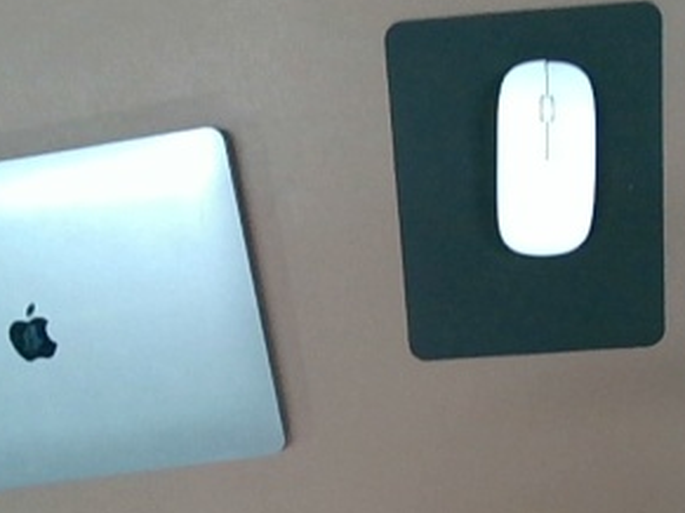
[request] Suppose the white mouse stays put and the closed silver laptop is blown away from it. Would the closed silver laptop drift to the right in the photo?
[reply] no
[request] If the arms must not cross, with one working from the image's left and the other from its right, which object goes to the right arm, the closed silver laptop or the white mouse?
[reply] the white mouse
